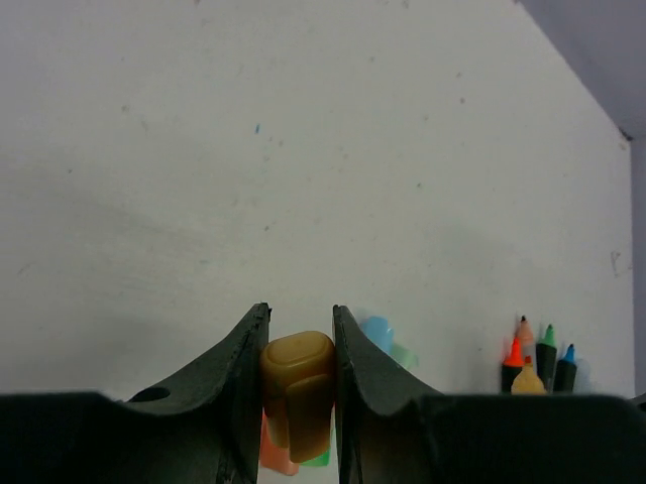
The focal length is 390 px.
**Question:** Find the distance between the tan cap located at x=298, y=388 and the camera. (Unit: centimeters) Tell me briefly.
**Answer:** 10.5cm from the camera.

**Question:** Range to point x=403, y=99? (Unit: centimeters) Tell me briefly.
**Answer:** About 34.3cm.

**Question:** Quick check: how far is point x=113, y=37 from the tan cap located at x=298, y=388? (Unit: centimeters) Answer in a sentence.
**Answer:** My estimate is 20.6cm.

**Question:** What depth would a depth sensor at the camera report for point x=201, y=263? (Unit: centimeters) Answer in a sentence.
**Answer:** I'd estimate 22.2cm.

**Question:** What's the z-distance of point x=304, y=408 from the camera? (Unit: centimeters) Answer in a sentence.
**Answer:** Its depth is about 10.9cm.

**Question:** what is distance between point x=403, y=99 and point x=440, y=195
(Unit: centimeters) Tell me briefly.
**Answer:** Estimated: 9.2cm.

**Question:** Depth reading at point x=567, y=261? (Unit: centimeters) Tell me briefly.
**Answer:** Maybe 52.2cm.

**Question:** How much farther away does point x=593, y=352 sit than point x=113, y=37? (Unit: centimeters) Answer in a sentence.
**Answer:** The gap is 34.2cm.

